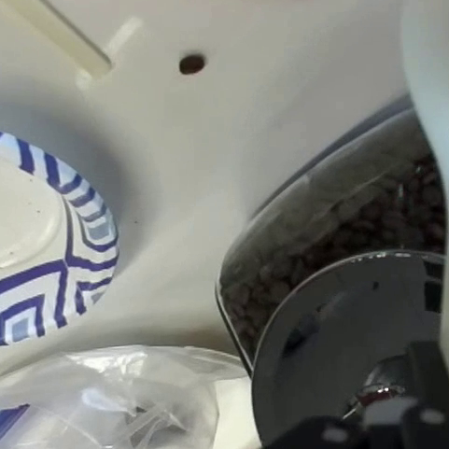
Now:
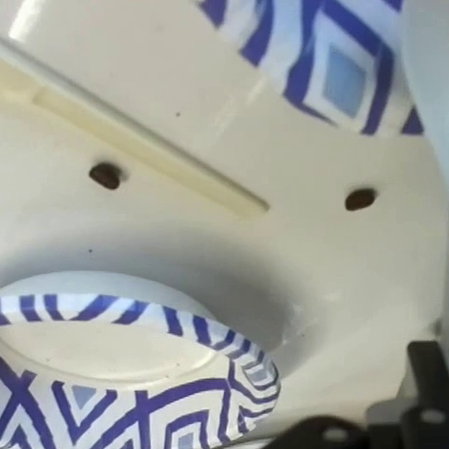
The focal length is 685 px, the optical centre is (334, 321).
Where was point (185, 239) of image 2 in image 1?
[32, 95]
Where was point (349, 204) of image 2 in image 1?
[183, 68]
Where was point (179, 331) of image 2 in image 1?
[31, 167]
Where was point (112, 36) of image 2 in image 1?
out of view
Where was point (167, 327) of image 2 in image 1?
[19, 160]
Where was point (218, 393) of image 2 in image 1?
[55, 275]
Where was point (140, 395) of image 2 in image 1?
out of view
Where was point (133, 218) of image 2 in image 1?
out of view
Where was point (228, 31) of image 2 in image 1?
out of view
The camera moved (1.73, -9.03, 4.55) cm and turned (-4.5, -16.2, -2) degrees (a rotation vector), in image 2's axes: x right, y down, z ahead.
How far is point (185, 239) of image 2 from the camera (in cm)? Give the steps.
Same point in image 1: (32, 95)
Lens distortion: small
Corrected for the turn = (32, 95) rotated by (4.5, 16.2, 2) degrees = (246, 47)
Shift in y = 47 - 239 = -192 px
Pixels from centre = 47 - 321 = -274 px
Depth = (focal length * move down - pixels from centre * move ahead) / shift = (685 * (-9.03) - (-274) * 4.55) / (-192) = (-6185.55 - (-1246.7)) / (-192) = -4938.85 / (-192) = 25.7 cm
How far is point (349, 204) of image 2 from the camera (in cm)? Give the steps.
Same point in image 1: (183, 68)
Lens distortion: small
Corrected for the turn = (183, 68) rotated by (4.5, 16.2, 2) degrees = (387, 9)
Shift in y = 9 - 204 = -195 px
Pixels from centre = 9 - 321 = -312 px
Depth = (focal length * move down - pixels from centre * move ahead) / shift = (685 * (-9.03) - (-312) * 4.55) / (-195) = (-6185.55 - (-1419.6)) / (-195) = -4765.95 / (-195) = 24.4 cm
